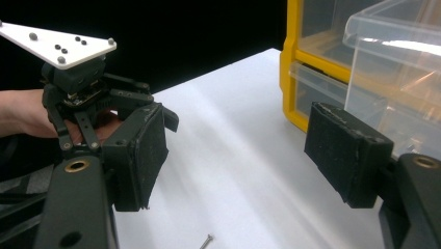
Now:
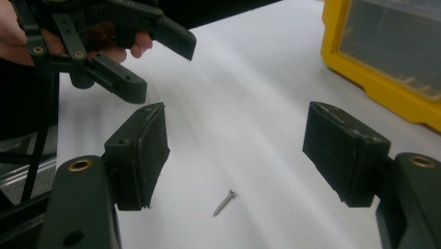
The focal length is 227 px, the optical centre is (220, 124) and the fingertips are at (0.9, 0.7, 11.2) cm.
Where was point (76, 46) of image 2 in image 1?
[91, 136]
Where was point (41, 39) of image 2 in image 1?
[68, 137]
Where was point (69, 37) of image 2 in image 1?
[86, 130]
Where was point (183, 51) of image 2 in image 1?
[169, 126]
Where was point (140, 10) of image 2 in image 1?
[136, 99]
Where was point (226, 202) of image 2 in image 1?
[206, 244]
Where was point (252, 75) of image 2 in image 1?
[229, 129]
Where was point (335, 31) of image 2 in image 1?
[290, 96]
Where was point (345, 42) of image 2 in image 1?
[300, 102]
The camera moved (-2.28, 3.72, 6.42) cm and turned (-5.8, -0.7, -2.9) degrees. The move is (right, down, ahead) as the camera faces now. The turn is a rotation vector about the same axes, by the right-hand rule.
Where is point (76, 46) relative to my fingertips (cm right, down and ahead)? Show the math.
In image 1: (91, 136)
Lens distortion: small
Corrected for the turn = (91, 136) rotated by (5.8, 0.7, 2.9) degrees = (95, 107)
Shift in y = 107 - 46 = 61 px
Pixels from centre = 107 - 124 = -17 px
Depth = (focal length * move down - pixels from centre * move ahead) / shift = (227 * 3.72 - (-17) * 6.42) / 61 = (844.44 - (-109.14)) / 61 = 953.58 / 61 = 15.6 cm
Right of the camera ~ -10.0 cm
Down from the camera ~ -5.5 cm
From the fingertips = (right, down, depth) - fingertips = (-10.0, -5.5, 15.6) - (0.9, 0.7, 11.2) = (-10.9, -6.2, 4.4) cm
Between the fingers? no
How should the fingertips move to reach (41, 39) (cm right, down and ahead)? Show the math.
In image 1: (68, 137)
Lens distortion: small
Corrected for the turn = (68, 137) rotated by (5.8, 0.7, 2.9) degrees = (72, 106)
Shift in y = 106 - 39 = 67 px
Pixels from centre = 106 - 124 = -18 px
Depth = (focal length * move down - pixels from centre * move ahead) / shift = (227 * 3.72 - (-18) * 6.42) / 67 = (844.44 - (-115.56)) / 67 = 960 / 67 = 14.3 cm
Right of the camera = (x - centre x) * depth / focal length = (41 - 220) * 14.3 / 227 = -11.3 cm
Down from the camera = (y - centre y) * depth / focal length = (39 - 124) * 14.3 / 227 = -5.4 cm
From the fingertips = (right, down, depth) - fingertips = (-11.3, -5.4, 14.3) - (0.9, 0.7, 11.2) = (-12.2, -6.1, 3.1) cm
Between the fingers? no
